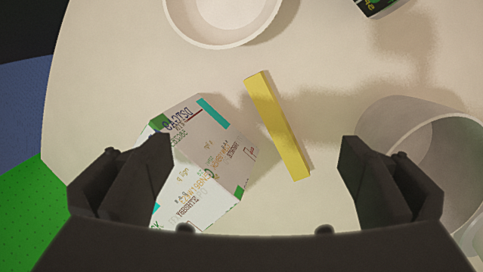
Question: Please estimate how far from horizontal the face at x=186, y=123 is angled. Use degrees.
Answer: 90 deg

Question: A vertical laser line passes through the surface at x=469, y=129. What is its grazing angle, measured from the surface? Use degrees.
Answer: 5 deg

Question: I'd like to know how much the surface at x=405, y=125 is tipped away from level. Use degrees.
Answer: 87 deg

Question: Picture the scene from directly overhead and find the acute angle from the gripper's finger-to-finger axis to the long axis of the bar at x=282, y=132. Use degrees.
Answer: 62 deg

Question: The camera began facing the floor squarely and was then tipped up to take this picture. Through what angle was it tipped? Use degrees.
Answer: 25 deg

